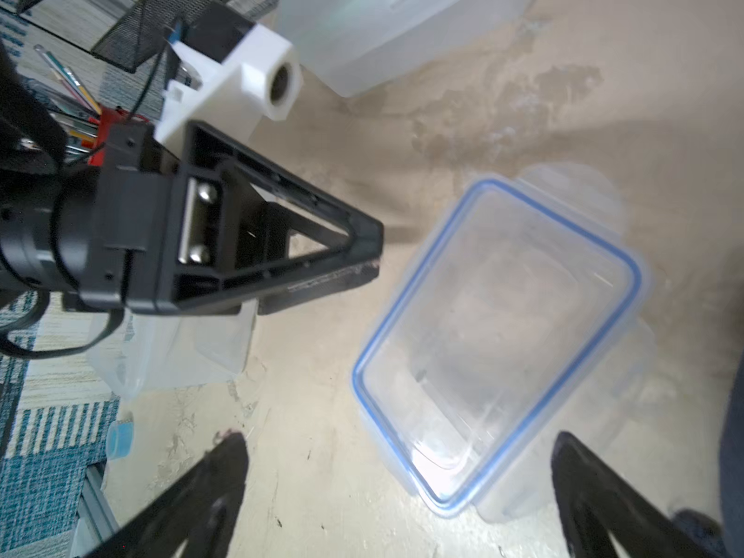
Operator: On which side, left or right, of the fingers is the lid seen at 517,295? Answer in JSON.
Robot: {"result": "right"}
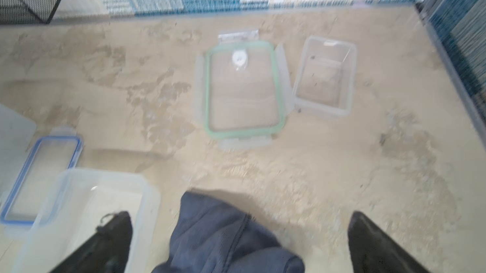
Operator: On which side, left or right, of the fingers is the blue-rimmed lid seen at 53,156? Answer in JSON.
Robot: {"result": "left"}
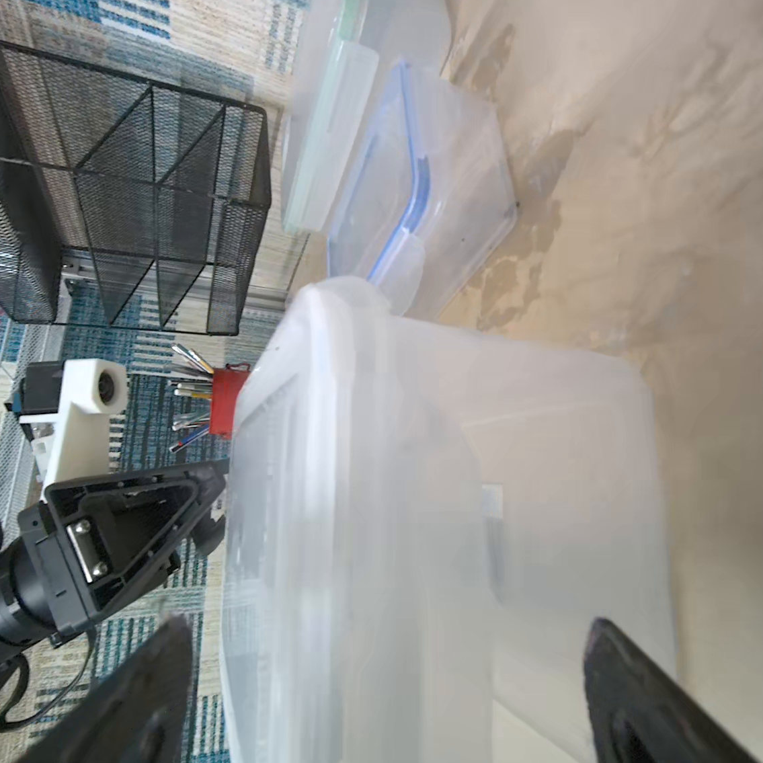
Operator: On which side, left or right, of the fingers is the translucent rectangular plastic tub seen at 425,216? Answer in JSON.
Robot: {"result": "right"}
